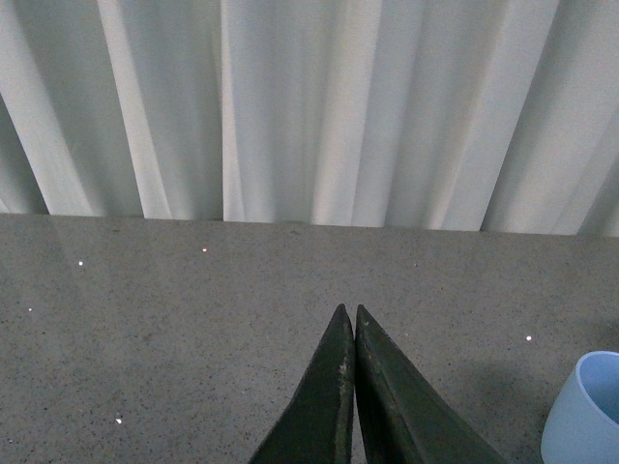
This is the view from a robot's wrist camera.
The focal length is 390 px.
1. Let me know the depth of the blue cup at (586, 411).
26.9 cm
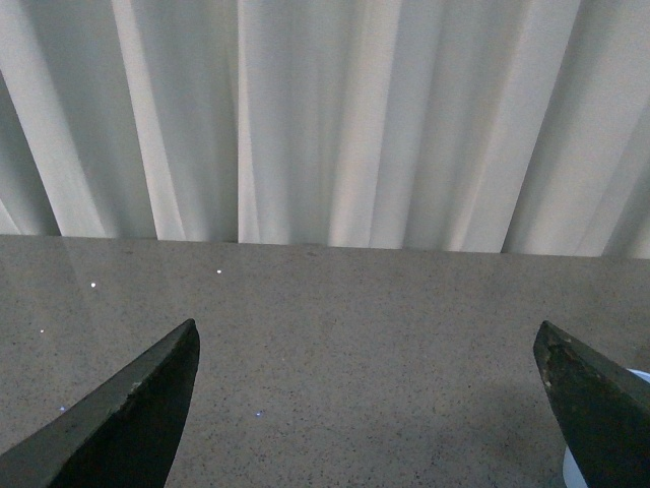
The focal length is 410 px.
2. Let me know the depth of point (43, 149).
58.2 cm
